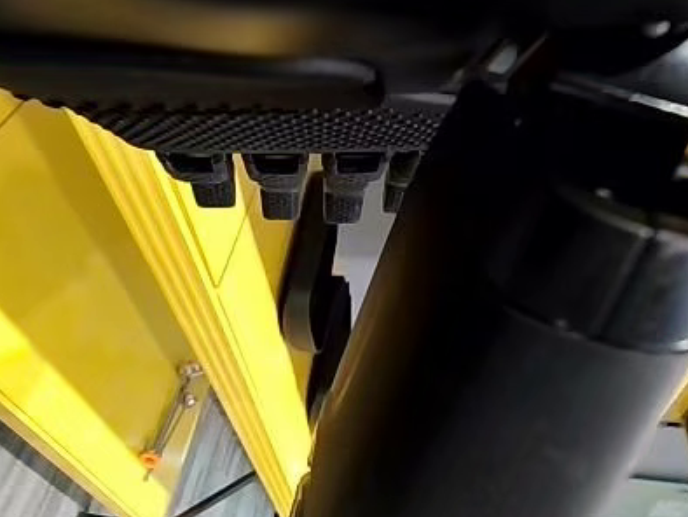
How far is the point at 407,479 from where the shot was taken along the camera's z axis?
65mm

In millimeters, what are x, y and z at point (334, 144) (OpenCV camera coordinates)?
(-2, -21, 95)

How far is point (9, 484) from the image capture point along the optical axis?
0.905 metres

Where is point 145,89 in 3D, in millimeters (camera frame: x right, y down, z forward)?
(-24, -20, 62)

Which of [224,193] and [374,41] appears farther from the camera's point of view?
[224,193]

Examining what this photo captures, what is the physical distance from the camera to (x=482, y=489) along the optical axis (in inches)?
2.48

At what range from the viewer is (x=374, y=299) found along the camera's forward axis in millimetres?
67

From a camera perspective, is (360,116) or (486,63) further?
(360,116)

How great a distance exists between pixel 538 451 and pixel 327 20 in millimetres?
50

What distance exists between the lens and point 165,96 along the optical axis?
6.5 centimetres

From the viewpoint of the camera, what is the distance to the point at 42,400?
2.289ft

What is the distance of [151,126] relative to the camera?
9.4cm

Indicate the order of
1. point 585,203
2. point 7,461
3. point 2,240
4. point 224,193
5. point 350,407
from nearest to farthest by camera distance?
point 585,203, point 350,407, point 224,193, point 2,240, point 7,461

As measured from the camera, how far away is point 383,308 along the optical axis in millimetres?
65

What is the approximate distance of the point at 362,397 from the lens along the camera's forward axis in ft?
0.222

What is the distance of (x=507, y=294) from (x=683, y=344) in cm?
1.8

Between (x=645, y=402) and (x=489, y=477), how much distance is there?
18mm

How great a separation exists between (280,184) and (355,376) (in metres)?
0.090

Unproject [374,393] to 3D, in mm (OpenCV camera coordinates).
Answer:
(4, 17, 65)

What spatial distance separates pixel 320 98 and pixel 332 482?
52mm

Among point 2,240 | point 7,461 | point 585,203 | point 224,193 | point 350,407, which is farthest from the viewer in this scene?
point 7,461

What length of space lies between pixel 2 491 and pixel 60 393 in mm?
323
